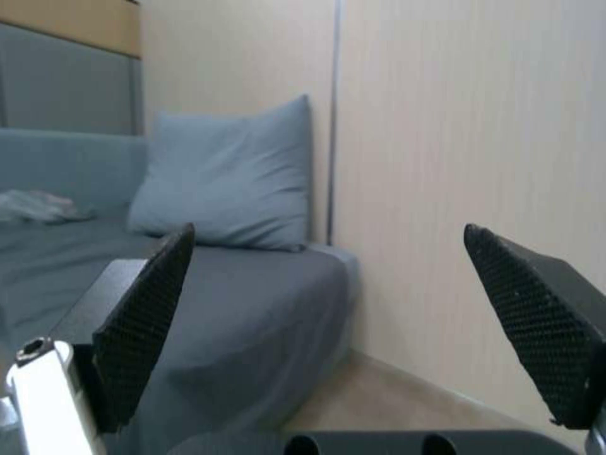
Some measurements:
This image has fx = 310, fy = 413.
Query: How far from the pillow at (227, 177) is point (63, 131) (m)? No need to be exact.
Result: Looks like 0.91 metres.
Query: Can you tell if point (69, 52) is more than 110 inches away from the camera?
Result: no
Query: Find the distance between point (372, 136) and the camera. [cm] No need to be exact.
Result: Looks like 97 centimetres.
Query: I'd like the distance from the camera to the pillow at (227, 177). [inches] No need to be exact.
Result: Maybe 41 inches.
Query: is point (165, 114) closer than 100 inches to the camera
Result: yes
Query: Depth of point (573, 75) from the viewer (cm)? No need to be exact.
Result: The camera is 68 centimetres from point (573, 75).
